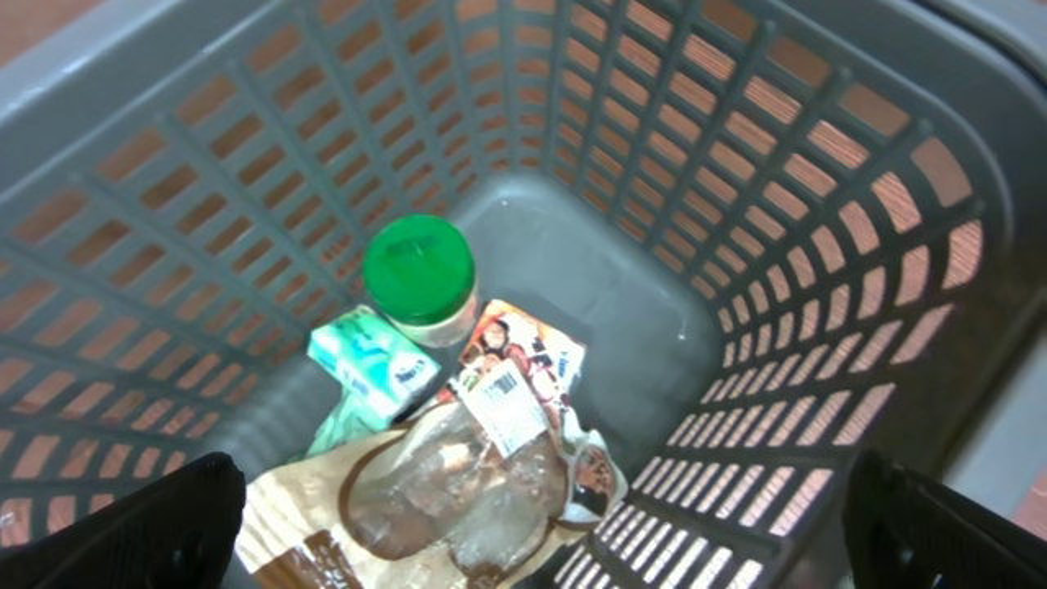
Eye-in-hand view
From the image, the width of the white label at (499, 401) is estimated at 3.5 centimetres.
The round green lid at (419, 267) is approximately 6.6 centimetres in width.
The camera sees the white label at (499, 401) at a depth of 32.9 centimetres.
